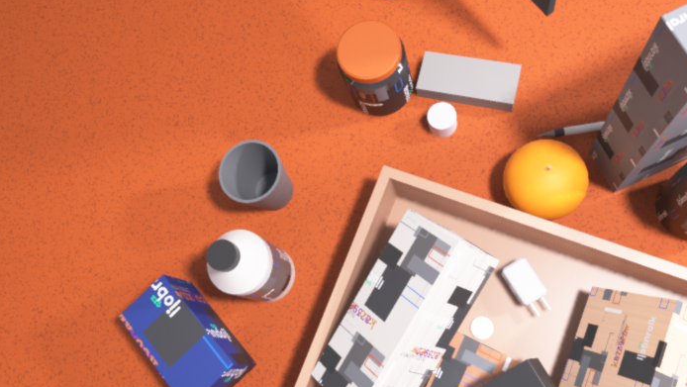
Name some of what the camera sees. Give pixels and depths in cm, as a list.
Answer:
- cylinder (441, 120): 72.8 cm
- box (187, 341): 67.5 cm
- jar (374, 67): 67.3 cm

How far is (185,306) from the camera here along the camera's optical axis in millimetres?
684

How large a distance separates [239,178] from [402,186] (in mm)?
187

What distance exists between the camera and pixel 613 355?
0.590 m

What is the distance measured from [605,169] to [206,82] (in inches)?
19.14

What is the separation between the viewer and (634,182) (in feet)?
2.266

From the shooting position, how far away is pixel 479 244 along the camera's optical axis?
0.713 meters

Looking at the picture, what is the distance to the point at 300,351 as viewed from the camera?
725 millimetres

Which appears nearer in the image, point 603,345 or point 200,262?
point 603,345

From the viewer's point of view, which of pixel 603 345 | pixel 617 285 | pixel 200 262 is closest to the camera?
pixel 603 345

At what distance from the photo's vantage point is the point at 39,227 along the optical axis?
0.828m

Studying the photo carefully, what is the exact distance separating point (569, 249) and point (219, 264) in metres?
0.351

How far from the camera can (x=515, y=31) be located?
0.768 meters

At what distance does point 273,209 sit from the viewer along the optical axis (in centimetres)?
75.8

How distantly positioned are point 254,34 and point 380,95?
222 millimetres

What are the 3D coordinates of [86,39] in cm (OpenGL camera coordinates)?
(-35.2, 21.2, -88.6)

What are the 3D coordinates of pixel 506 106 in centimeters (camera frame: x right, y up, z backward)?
(18.2, 9.7, -73.3)
